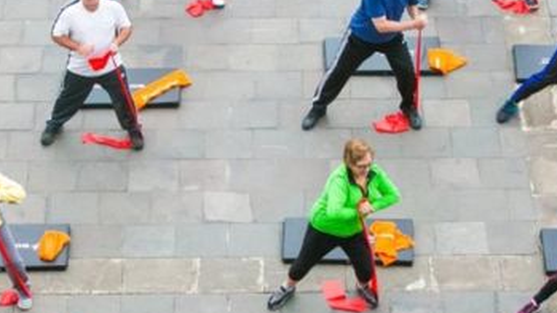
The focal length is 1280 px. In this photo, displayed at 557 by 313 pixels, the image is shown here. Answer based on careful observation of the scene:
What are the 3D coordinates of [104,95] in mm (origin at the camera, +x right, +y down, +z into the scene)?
(-1487, -525, 10897)

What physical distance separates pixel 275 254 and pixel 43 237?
1.79 m

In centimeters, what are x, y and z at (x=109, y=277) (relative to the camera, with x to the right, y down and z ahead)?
(-129, 92, 978)

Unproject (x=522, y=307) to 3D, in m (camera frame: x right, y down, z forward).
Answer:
(1.81, 1.12, 9.54)

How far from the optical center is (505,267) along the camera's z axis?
985 centimetres

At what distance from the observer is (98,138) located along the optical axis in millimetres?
10641

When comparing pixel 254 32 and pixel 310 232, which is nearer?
pixel 310 232

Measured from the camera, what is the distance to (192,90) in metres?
11.1

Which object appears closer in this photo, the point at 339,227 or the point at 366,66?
the point at 339,227

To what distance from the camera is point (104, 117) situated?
10839 millimetres

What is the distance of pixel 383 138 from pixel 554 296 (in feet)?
6.57

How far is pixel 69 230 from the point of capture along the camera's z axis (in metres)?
9.99

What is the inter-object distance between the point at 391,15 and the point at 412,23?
22cm

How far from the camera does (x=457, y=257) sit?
9907 mm

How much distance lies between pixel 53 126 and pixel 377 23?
111 inches

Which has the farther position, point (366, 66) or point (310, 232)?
point (366, 66)

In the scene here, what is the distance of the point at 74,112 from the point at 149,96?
30.2 inches

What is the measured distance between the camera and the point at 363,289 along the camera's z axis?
31.2 feet

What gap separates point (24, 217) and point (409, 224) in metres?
3.04

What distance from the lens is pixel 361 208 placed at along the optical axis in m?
8.37

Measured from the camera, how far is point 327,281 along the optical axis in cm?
967
